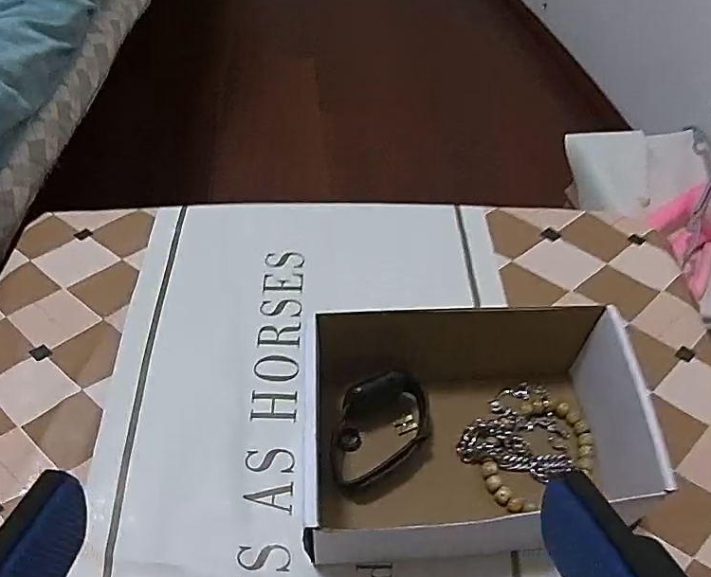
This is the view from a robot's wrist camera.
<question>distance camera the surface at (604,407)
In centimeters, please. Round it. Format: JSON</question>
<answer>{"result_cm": 33}</answer>
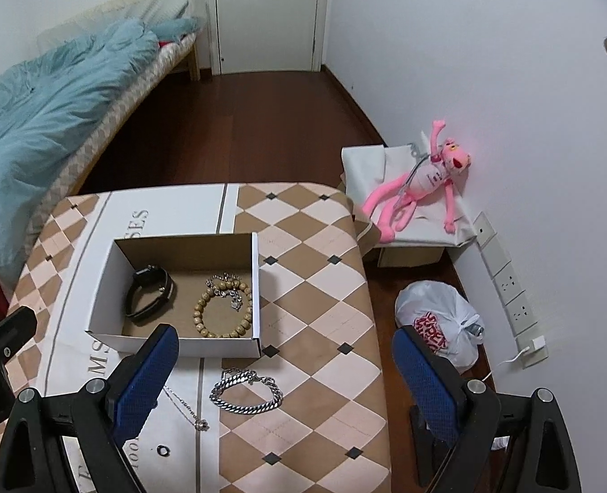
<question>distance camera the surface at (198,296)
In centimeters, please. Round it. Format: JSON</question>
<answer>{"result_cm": 32}</answer>
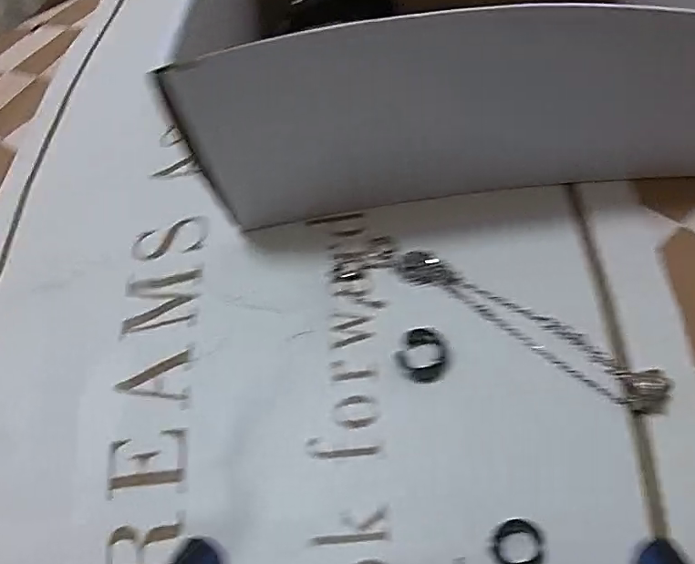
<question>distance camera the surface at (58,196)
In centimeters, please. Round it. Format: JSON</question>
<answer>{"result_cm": 23}</answer>
